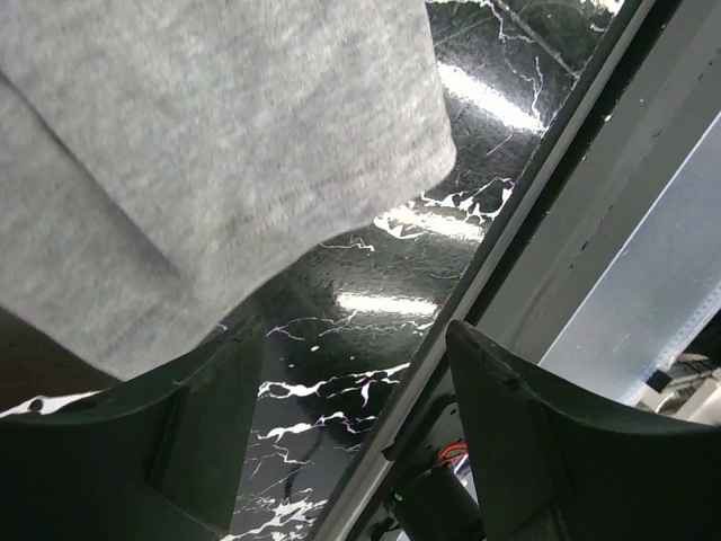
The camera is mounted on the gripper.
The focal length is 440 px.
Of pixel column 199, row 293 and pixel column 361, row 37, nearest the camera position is pixel column 361, row 37.
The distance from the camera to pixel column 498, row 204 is 247 millimetres.
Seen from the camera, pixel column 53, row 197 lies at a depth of 134 millimetres.
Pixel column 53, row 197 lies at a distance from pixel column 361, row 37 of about 113 millimetres.
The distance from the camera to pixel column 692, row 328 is 607 millimetres.
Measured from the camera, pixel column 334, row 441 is 296 millimetres away.
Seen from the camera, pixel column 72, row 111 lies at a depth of 124 millimetres.
